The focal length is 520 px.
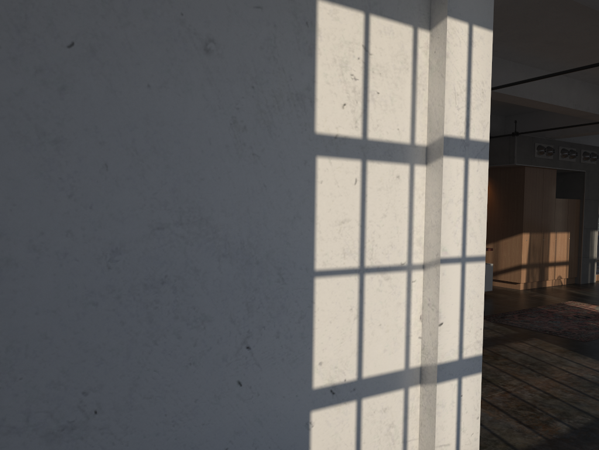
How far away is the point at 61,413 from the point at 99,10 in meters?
1.60

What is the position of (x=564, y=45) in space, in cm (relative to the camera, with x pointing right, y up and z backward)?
(329, 258, -702)

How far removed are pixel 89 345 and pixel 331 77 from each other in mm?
1708

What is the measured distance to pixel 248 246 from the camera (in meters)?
2.47

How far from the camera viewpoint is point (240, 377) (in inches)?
97.6

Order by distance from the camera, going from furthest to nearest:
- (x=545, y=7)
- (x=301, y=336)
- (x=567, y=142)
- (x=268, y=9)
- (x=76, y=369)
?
(x=567, y=142), (x=545, y=7), (x=301, y=336), (x=268, y=9), (x=76, y=369)

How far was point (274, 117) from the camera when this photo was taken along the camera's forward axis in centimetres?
251

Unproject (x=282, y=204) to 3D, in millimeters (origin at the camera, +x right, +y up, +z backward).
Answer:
(-191, 156, -2558)

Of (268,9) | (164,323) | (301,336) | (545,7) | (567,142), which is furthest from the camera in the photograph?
(567,142)

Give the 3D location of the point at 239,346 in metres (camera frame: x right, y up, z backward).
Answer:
(-0.39, -0.52, -2.47)

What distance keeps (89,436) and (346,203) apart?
5.28ft

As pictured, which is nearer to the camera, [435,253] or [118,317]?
[118,317]

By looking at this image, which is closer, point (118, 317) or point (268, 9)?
point (118, 317)

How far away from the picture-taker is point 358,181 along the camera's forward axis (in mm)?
2817

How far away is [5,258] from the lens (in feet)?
6.28

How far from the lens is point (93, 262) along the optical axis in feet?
6.83

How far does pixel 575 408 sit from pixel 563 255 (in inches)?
336

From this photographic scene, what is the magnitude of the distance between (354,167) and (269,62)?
704 millimetres

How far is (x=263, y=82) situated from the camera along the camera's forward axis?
8.09 ft

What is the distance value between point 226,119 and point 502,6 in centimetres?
460

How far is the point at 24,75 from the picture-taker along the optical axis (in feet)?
6.30

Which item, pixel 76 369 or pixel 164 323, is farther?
pixel 164 323

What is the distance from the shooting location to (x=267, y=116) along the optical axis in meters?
2.49
